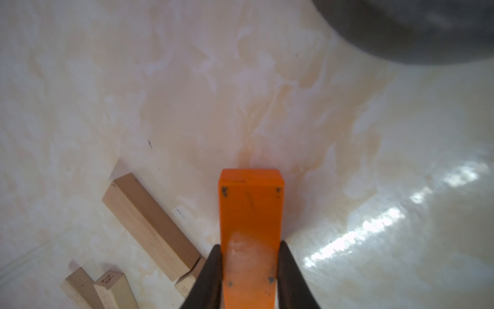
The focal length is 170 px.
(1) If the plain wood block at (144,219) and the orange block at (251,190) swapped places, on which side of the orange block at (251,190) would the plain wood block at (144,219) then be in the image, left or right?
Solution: right
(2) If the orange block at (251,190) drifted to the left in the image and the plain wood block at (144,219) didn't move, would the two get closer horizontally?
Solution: yes
